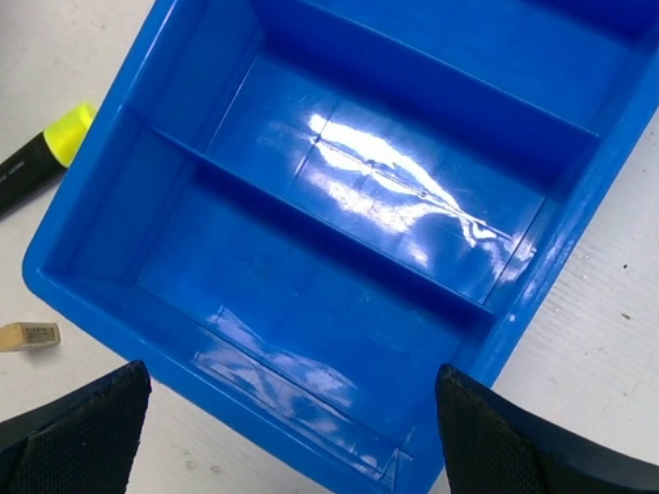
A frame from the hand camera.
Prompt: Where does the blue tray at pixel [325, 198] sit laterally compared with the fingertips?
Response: Roughly 13 mm to the right.

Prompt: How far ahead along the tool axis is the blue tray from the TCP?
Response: About 149 mm, forward only.

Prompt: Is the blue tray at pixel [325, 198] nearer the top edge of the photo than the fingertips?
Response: Yes.

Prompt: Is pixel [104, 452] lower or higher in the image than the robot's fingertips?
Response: In the image, pixel [104, 452] appears lower than the robot's fingertips.

